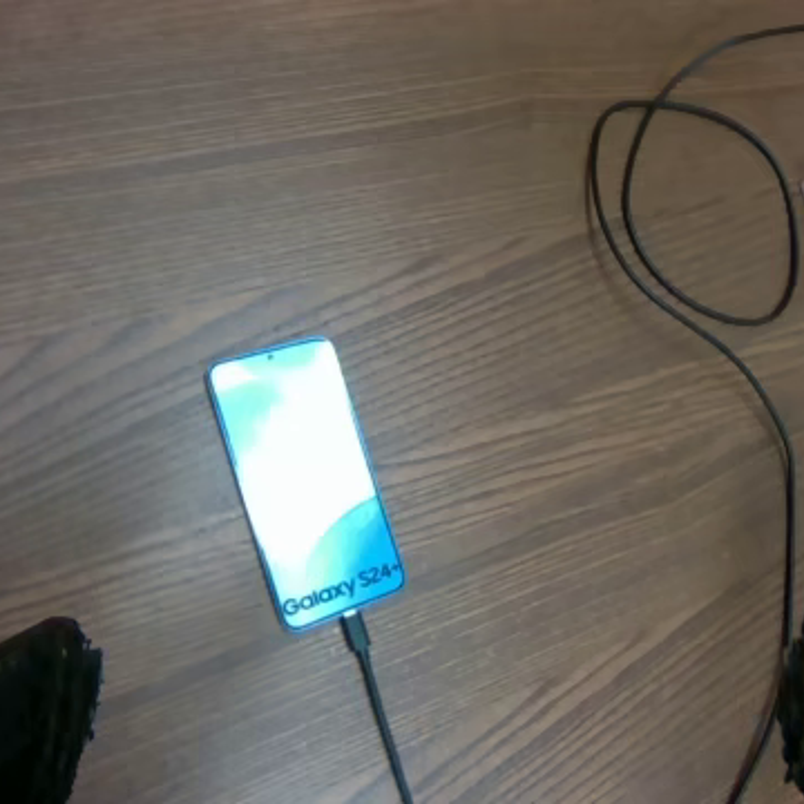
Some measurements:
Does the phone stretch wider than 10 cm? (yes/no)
No
